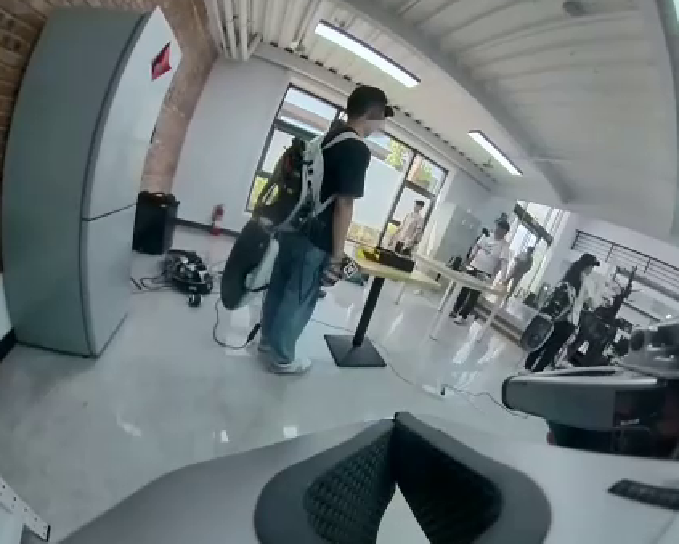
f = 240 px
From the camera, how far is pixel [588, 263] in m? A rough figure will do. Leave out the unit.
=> 1.7
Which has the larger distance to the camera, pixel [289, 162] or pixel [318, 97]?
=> pixel [318, 97]
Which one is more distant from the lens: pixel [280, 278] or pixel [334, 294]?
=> pixel [334, 294]
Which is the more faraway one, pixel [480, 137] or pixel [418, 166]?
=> pixel [418, 166]
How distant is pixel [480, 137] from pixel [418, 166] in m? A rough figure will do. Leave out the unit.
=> 2.0
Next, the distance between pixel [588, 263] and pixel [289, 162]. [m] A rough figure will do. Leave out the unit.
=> 2.9
